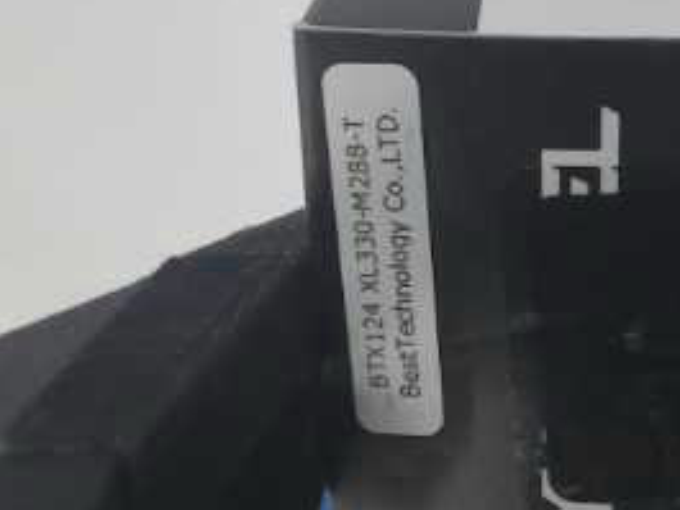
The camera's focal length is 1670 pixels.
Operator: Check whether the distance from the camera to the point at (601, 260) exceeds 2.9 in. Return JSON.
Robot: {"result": true}
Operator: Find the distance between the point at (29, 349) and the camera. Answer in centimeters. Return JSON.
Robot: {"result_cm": 11.0}
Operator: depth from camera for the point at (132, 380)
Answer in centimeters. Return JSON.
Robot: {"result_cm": 10.4}
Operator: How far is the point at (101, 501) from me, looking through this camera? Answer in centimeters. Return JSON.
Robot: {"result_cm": 9.0}
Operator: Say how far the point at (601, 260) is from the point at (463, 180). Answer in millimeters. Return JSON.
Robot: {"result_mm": 13}
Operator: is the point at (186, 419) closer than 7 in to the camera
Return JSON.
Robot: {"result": true}
